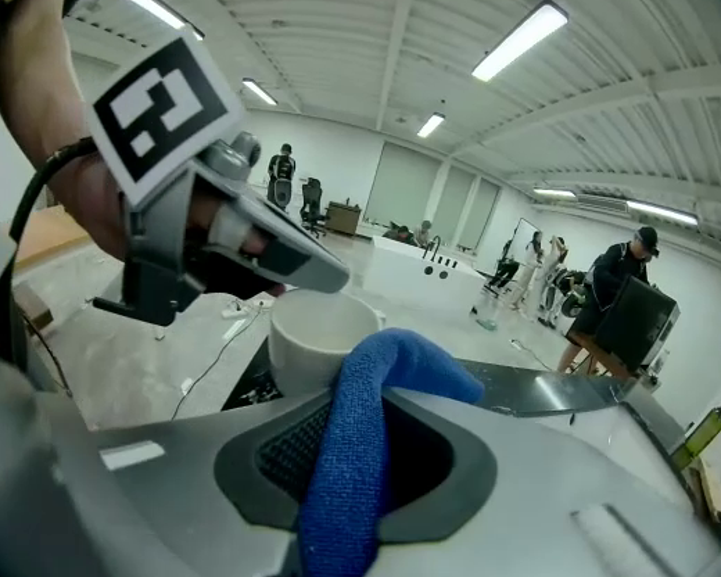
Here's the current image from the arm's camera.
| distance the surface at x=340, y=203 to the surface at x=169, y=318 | 5.26 m |
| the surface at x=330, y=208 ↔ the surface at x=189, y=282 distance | 5.11 m |
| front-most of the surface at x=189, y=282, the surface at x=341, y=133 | the surface at x=189, y=282 |
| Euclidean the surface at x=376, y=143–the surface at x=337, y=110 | 1.15 m |
